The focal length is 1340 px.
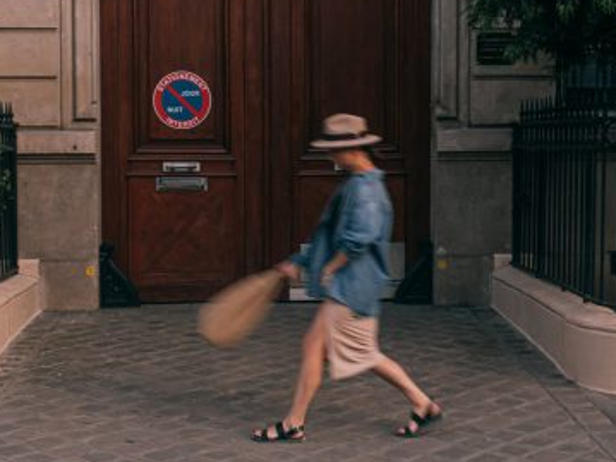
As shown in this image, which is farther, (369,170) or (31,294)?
(31,294)

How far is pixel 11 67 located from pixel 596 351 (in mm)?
5285

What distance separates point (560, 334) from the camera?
833 centimetres

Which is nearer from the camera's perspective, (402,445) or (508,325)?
(402,445)

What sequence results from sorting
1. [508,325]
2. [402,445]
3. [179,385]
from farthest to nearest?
[508,325], [179,385], [402,445]

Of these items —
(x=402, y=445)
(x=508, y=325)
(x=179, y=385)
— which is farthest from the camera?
(x=508, y=325)

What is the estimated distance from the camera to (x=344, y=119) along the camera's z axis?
6589 mm

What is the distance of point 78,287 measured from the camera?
10808 millimetres

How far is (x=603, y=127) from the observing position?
26.1 ft

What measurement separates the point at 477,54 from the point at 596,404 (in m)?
4.10

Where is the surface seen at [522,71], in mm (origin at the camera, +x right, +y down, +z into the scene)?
(1704, -1271, 10815)

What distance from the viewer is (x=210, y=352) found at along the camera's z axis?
8.97m

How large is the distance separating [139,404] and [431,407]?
5.55 ft

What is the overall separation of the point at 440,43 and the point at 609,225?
1972mm

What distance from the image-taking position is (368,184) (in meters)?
6.48

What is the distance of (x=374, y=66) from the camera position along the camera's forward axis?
1107 cm

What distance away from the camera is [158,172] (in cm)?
1100

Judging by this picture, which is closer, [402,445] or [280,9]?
[402,445]

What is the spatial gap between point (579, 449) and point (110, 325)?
452 cm

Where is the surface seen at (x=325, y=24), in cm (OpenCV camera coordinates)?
(14, -169, 1103)

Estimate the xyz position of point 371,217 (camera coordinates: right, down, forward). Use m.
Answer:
(0.30, -0.07, 6.43)

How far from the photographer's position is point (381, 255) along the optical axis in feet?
21.6

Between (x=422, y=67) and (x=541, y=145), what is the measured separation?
1.87m
